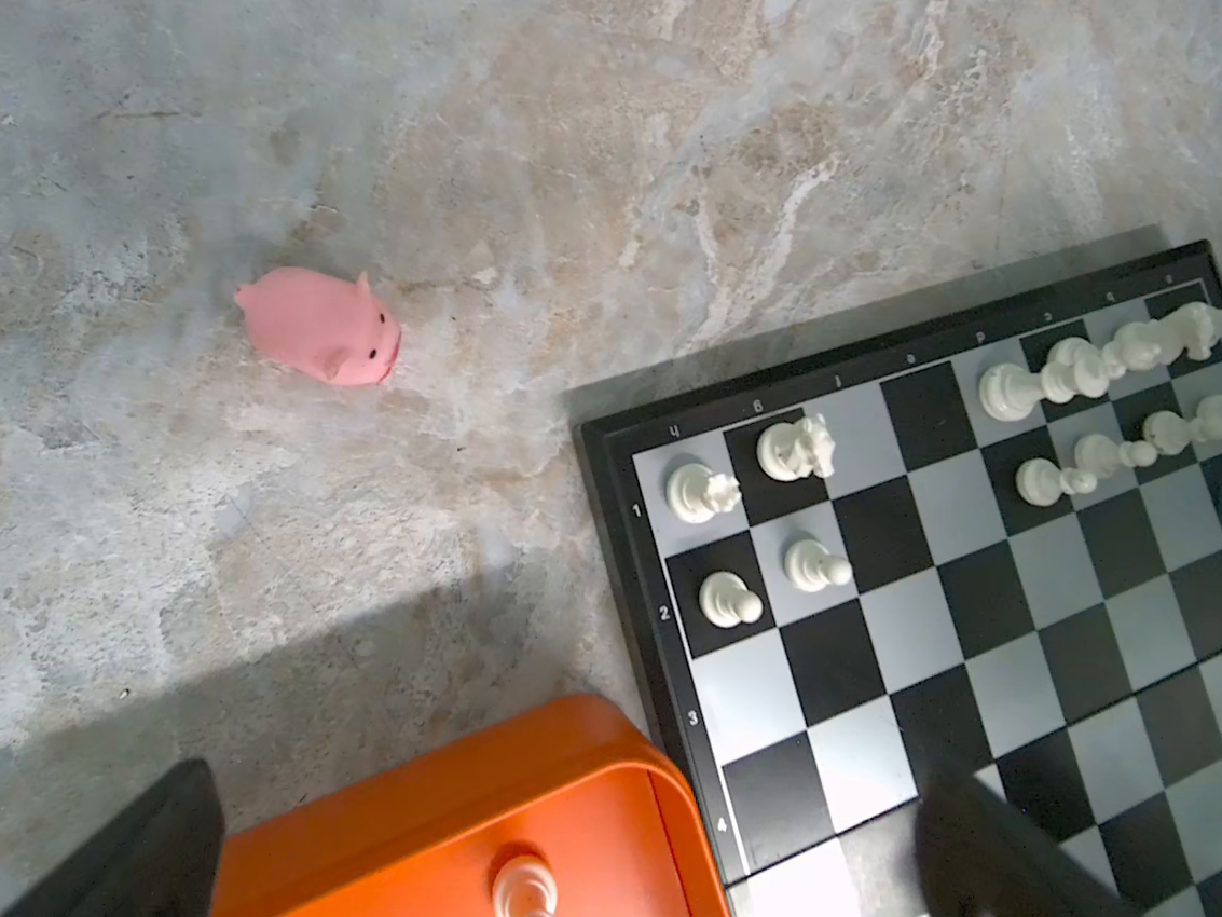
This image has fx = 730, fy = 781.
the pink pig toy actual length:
4.6 cm
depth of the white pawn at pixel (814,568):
23.7 cm
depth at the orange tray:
21.9 cm
